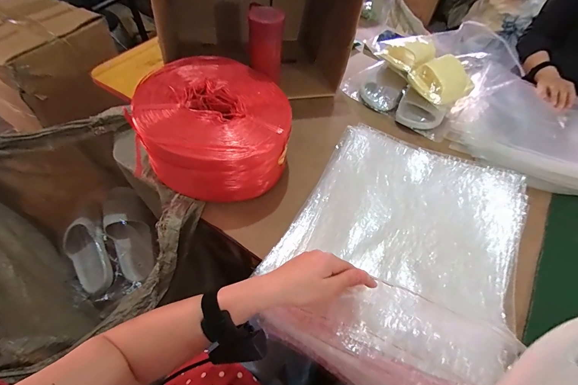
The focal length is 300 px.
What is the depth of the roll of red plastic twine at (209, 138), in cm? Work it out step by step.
Endpoints: (128, 122), (291, 122)
Real size ≈ 31.6 cm
Size in the image = 291 - 128 = 163 px
Distance = focal length * real size / size in the image = 300 * 31.6 / 163 = 58.2 cm
